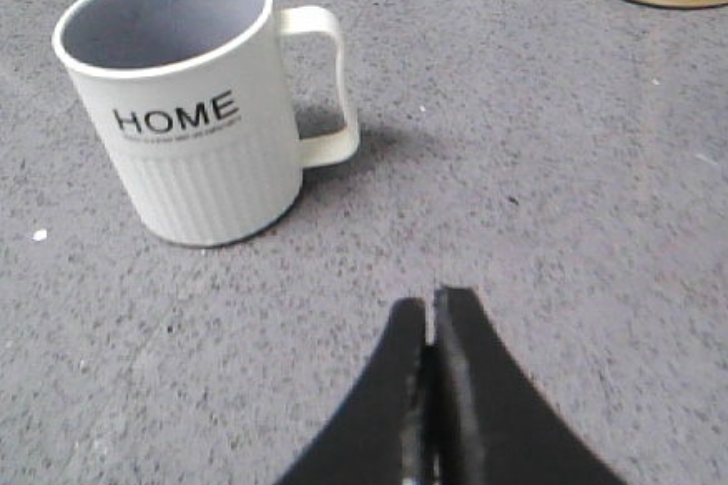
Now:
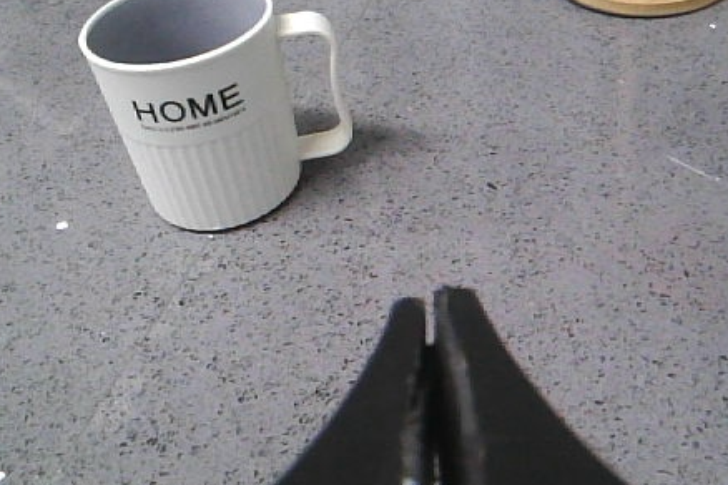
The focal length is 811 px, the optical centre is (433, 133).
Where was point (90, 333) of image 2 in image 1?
[69, 361]
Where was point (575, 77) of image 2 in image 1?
[604, 75]
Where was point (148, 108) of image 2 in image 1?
[131, 118]
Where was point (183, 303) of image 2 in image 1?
[172, 329]
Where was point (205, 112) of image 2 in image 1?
[195, 122]
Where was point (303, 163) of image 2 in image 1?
[305, 171]
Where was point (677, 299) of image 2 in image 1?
[720, 339]
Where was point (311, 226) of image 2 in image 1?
[313, 243]
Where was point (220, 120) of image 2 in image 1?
[212, 131]
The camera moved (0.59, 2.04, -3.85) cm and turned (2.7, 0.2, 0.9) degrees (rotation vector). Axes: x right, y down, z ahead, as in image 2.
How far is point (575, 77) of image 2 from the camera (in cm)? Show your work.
Same point in image 1: (604, 75)
Lens distortion: small
With the camera's turn undone = (604, 75) rotated by (-2.7, -0.2, -0.9) degrees = (600, 111)
Parallax in y = 111 − 77 = 34 px
Pixels from centre = 111 − 133 = -22 px
Depth = (focal length × move down − pixels from centre × move ahead) / parallax = (811 × 2.04 − (-22) × (-3.85)) / 34 = (1654.44 − 84.7) / 34 = 1569.74 / 34 = 46.2 cm
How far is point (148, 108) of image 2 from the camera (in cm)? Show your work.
Same point in image 1: (131, 118)
Lens distortion: small
With the camera's turn undone = (131, 118) rotated by (-2.7, -0.2, -0.9) degrees = (128, 161)
Parallax in y = 161 − 108 = 53 px
Pixels from centre = 161 − 133 = 28 px
Depth = (focal length × move down − pixels from centre × move ahead) / parallax = (811 × 2.04 − 28 × (-3.85)) / 53 = (1654.44 − (-107.8)) / 53 = 1762.24 / 53 = 33.2 cm
